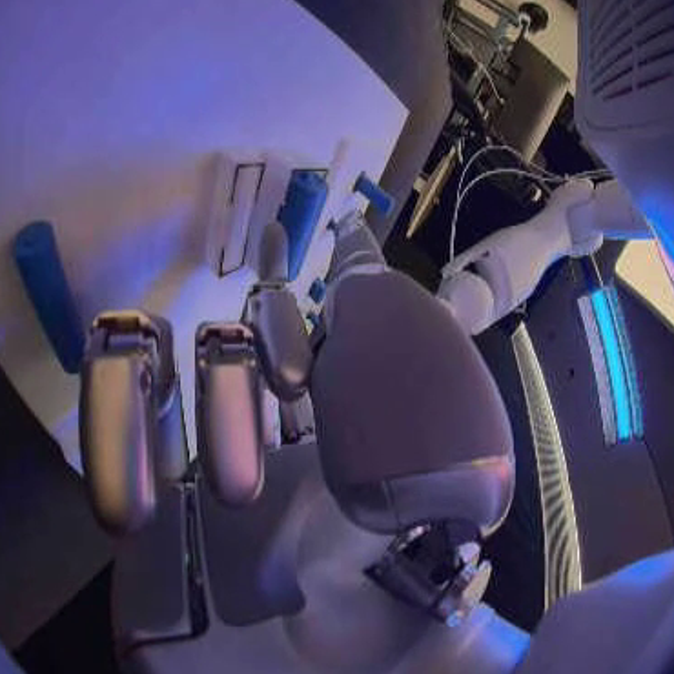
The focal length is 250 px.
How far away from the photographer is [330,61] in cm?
10.5

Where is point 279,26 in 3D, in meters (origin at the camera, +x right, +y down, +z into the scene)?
(-0.023, -0.107, 0.068)

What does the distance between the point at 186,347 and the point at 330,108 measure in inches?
6.41

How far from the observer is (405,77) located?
191 mm

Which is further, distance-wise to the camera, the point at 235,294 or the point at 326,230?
the point at 326,230

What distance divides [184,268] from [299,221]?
0.226ft

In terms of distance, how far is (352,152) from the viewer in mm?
193

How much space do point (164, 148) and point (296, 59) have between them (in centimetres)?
7.4

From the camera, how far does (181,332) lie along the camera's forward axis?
136mm

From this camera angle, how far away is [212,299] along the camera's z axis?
0.482ft

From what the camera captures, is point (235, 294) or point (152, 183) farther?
point (235, 294)

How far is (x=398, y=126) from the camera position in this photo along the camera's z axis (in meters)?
0.25

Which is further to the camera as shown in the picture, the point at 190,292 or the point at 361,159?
the point at 361,159

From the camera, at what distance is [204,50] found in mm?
53

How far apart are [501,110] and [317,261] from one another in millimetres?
1559

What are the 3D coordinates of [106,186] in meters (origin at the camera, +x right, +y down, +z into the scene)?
(-0.079, -0.039, 0.054)

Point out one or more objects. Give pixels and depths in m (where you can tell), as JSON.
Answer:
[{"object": "blue bar", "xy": [301, 217], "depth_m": 0.135}, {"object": "board", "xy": [90, 101]}]

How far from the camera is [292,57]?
3.34 inches
